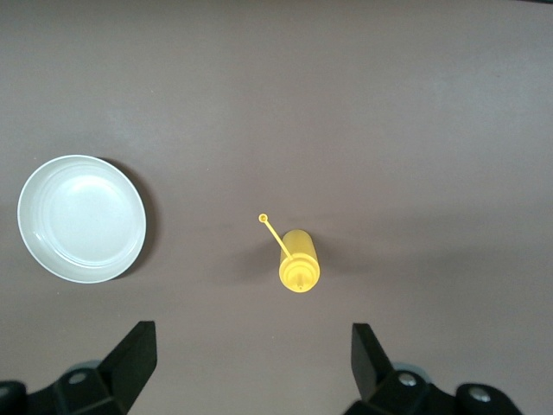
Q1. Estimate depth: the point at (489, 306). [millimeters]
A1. 529 millimeters.

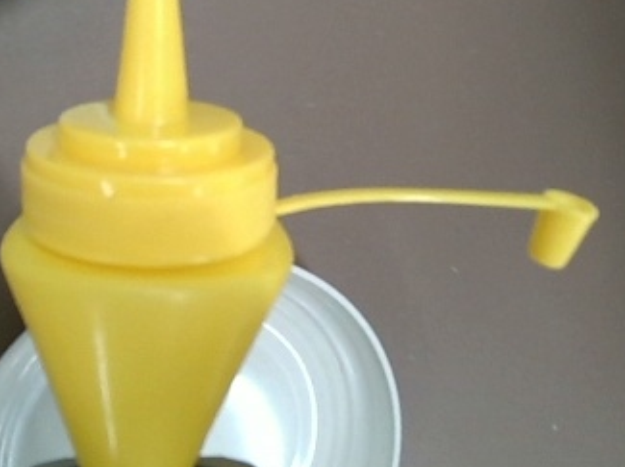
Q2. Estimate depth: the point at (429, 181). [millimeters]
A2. 373 millimeters.

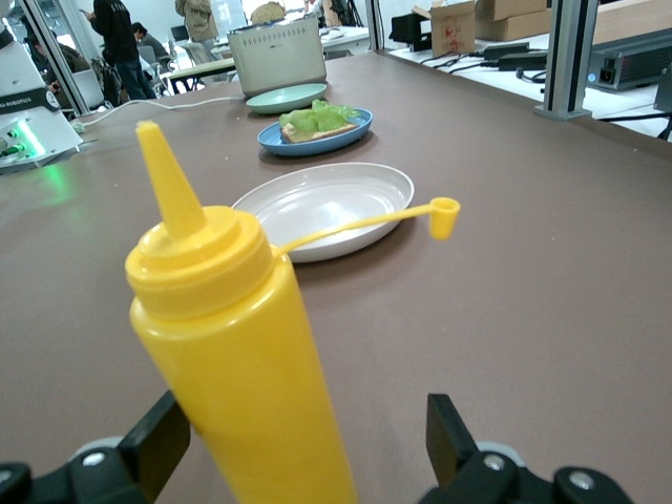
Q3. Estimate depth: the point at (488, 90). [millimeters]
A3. 789 millimeters.

